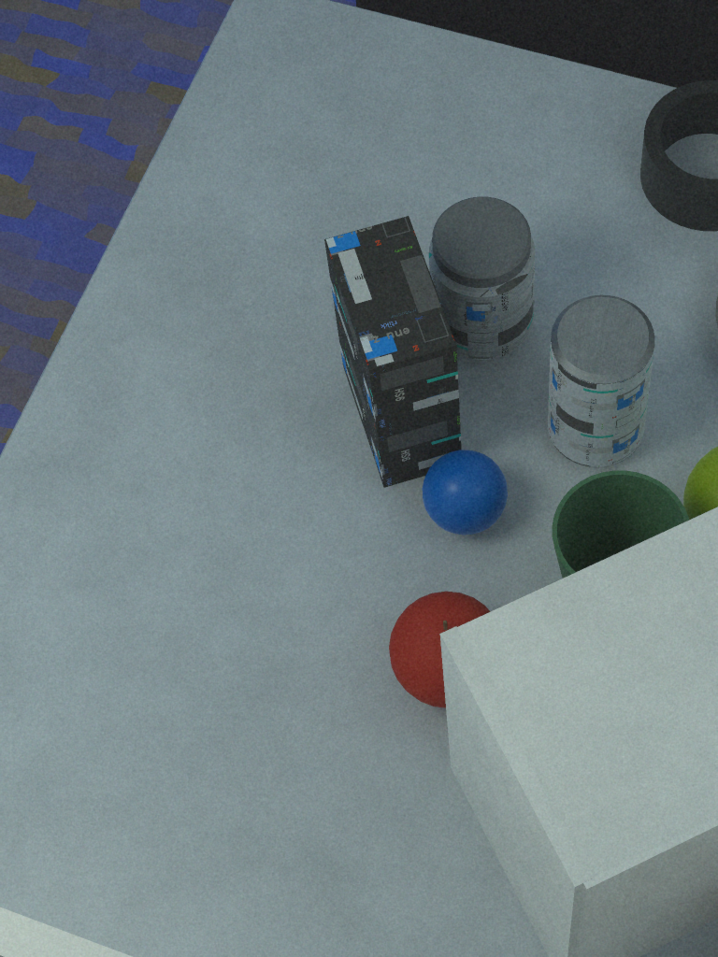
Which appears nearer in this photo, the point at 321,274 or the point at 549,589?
the point at 549,589

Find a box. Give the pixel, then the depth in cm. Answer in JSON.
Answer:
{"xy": [395, 348], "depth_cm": 122.4}

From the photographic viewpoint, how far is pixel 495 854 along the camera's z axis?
1.24 m

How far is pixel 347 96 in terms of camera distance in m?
1.52

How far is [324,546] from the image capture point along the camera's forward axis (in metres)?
1.34

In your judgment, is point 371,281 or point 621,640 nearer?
point 621,640

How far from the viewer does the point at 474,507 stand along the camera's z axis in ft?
4.25

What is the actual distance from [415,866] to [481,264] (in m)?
0.39

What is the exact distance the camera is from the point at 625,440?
4.355 feet

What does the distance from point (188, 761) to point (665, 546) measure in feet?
1.21

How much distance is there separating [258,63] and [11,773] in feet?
1.94

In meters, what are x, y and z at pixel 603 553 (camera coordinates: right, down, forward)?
(0.162, 0.050, 1.314)

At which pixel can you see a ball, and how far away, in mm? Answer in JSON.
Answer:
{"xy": [465, 492], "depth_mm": 1294}

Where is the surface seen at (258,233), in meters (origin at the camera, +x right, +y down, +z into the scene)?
(-0.074, -0.181, 1.464)

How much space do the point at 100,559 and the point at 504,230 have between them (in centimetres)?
35.1

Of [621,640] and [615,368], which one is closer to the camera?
[621,640]

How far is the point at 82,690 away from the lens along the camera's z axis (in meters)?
1.31

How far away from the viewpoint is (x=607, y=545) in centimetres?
130.6

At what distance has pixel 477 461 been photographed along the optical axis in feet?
4.28
